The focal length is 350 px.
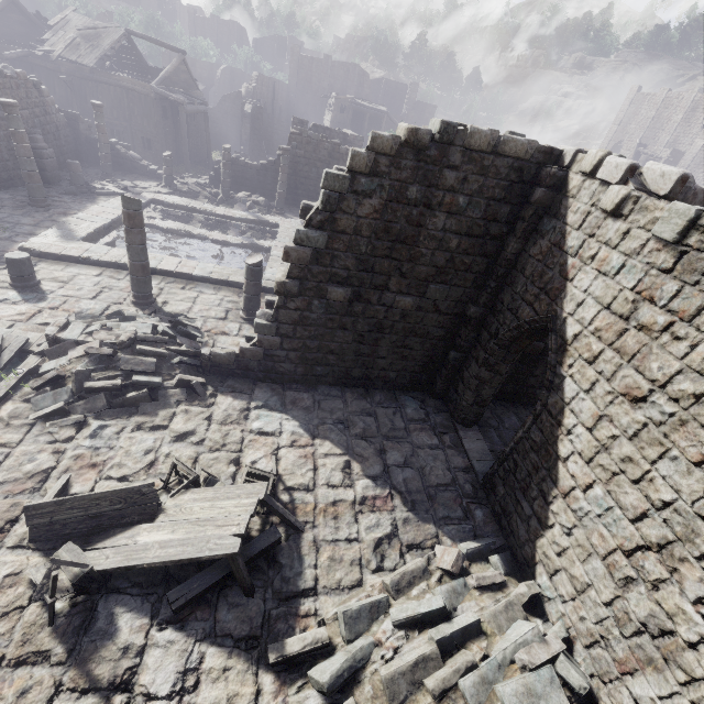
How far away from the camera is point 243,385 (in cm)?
965

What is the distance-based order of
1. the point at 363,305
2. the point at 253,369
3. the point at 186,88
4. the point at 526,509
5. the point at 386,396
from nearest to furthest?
1. the point at 526,509
2. the point at 363,305
3. the point at 253,369
4. the point at 386,396
5. the point at 186,88

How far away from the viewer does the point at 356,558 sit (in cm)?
659

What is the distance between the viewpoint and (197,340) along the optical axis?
10383 millimetres

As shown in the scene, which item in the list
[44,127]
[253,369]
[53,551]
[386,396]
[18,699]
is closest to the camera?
[18,699]

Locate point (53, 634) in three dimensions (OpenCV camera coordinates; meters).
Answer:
(-4.11, 3.89, 4.85)

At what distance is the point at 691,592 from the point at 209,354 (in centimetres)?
973

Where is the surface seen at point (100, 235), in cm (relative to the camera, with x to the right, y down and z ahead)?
(-1072, -495, 1502)

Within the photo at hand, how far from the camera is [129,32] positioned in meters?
29.2

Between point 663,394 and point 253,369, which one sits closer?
point 663,394

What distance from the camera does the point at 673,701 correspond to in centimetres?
422

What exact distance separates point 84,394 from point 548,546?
1001cm

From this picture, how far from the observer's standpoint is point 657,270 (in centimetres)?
504

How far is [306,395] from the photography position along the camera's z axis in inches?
388

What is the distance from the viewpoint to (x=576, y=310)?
247 inches

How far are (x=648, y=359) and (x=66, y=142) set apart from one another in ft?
97.2

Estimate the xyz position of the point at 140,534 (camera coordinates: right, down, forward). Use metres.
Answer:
(-3.47, 2.99, 5.77)

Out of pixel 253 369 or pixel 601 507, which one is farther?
pixel 253 369

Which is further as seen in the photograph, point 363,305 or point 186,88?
point 186,88

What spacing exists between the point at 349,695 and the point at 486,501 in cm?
479

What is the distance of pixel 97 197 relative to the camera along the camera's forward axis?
61.3ft

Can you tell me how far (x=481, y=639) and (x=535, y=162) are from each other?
866 centimetres

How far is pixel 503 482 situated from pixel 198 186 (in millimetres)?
23913
